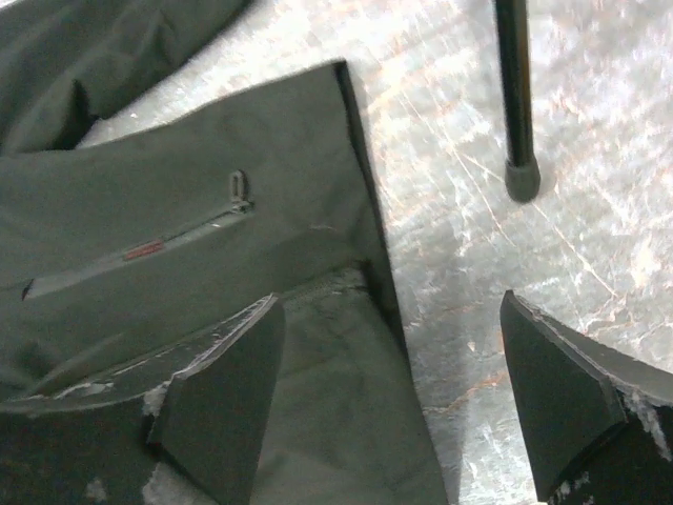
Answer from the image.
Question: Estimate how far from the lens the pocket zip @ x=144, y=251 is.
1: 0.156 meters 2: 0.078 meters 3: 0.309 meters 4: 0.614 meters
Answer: 3

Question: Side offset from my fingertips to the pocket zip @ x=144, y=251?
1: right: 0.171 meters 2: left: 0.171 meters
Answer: 2

